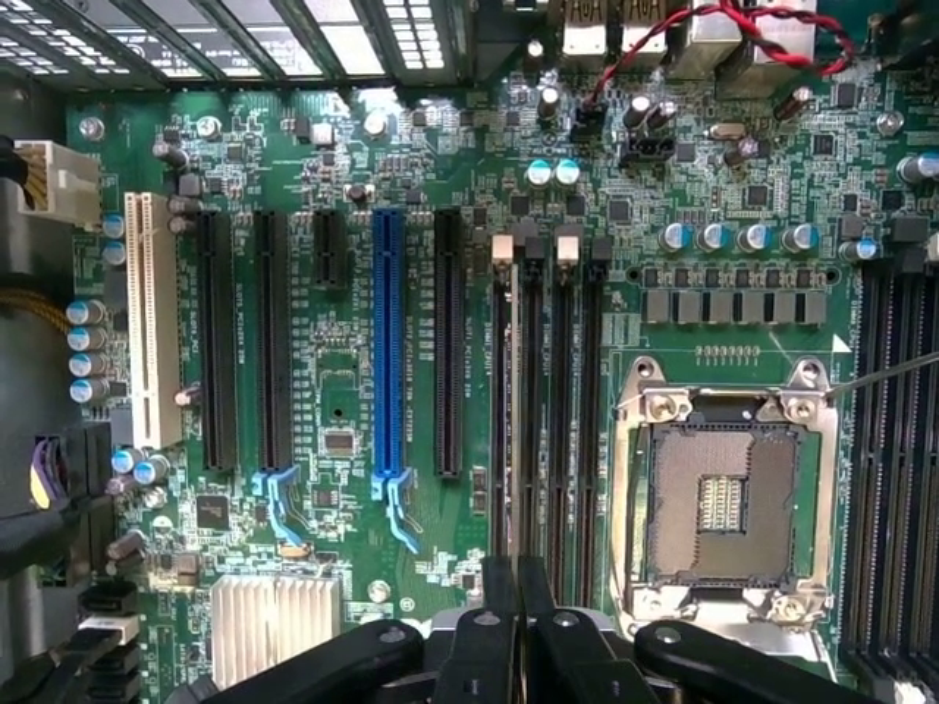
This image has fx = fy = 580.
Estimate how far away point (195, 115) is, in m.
0.200
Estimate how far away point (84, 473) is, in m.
0.197
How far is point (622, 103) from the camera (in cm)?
19.2
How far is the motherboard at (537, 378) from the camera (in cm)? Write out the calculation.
True span: about 27.1 cm
Endpoints: (72, 394), (854, 368)
Span in pixels = sqrt((854 - 72)^2 + (394 - 368)^2) = 782 px
Distance = focal length * true span / span in pixels = 580 * 27.1 / 782 = 20.1 cm
